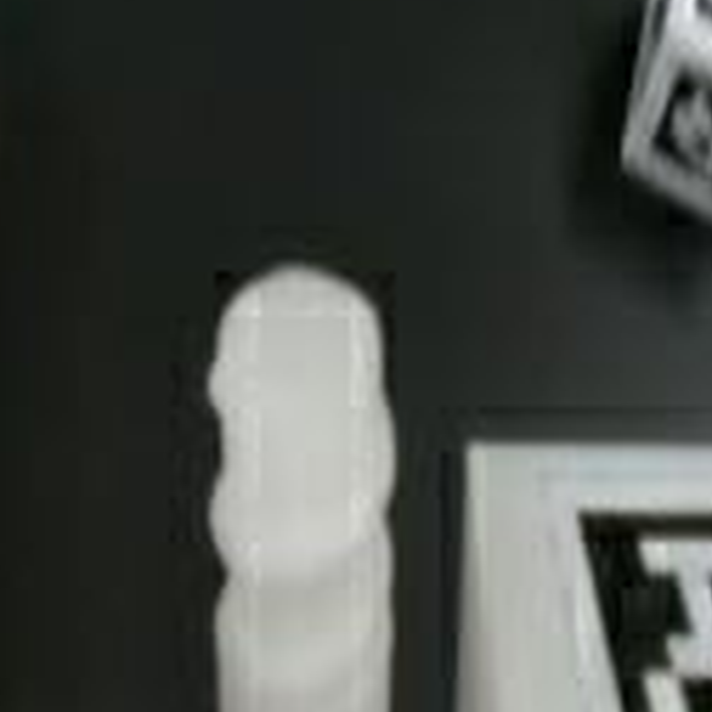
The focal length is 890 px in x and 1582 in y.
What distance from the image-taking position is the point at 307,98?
23.0 centimetres

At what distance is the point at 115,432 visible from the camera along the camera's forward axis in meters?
0.20

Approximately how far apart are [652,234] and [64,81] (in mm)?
150

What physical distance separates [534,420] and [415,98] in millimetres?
57

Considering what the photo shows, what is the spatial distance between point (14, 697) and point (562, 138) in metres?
0.15

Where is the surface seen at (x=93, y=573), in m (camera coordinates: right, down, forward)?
(-0.058, 0.027, 0.195)

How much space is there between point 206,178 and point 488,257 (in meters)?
0.07

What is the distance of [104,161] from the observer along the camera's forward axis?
8.71 inches

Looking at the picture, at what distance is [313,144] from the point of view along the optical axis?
22.7cm

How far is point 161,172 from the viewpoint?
0.727 feet

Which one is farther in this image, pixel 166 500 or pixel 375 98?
pixel 375 98

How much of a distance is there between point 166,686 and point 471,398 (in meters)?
0.08

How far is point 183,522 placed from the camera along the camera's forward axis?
0.653 feet

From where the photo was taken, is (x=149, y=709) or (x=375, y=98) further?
(x=375, y=98)

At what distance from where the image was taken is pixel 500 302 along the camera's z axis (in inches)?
8.61

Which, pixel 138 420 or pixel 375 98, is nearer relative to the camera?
pixel 138 420

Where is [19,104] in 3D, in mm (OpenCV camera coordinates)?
(-85, -36, 223)

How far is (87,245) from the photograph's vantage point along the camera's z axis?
8.47 inches

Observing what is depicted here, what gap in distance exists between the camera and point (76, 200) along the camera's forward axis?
21.8cm

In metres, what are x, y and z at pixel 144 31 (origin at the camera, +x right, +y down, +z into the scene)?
(-0.056, -0.048, 0.232)
